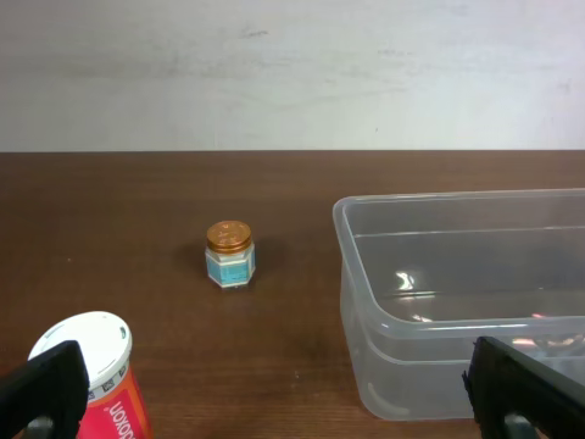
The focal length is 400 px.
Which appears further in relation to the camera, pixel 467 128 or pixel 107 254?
pixel 467 128

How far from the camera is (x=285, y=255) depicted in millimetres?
400

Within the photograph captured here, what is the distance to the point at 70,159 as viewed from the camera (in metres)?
0.59

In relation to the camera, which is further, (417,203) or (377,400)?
(417,203)

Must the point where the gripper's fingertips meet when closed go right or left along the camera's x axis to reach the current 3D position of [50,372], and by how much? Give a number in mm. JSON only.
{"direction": "left", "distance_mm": 46}

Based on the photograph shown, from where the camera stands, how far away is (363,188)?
51.9 centimetres

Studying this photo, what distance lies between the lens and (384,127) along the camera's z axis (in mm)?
604

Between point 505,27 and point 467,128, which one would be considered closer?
point 505,27

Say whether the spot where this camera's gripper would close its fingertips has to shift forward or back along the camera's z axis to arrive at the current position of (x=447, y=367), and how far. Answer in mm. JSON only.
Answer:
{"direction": "forward", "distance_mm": 132}

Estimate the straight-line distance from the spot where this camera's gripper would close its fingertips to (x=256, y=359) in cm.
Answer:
21.2

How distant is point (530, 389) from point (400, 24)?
0.55 m

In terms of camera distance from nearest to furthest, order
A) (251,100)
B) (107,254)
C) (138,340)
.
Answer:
1. (138,340)
2. (107,254)
3. (251,100)

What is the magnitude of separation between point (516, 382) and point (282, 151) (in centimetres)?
55.9

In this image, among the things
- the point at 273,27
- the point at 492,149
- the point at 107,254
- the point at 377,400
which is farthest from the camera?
the point at 492,149

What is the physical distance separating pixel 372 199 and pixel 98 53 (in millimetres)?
456

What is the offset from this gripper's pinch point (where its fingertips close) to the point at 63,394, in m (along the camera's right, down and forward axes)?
(-0.046, 0.004, -0.012)

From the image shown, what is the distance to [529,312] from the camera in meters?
0.34

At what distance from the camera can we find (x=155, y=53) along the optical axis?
538 millimetres

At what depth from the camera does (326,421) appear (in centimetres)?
25.5

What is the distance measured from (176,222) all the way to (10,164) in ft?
1.07

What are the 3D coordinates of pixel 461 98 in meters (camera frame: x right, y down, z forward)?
(0.246, -0.177, 0.582)

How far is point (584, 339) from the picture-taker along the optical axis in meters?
0.21

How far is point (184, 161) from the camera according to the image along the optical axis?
0.58m

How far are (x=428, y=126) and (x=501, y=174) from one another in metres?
0.13

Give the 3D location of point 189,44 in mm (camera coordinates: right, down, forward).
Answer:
(-141, -239, 534)

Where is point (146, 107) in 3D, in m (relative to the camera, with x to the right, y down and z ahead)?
(-0.216, -0.165, 0.579)

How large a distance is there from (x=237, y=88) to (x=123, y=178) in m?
0.20
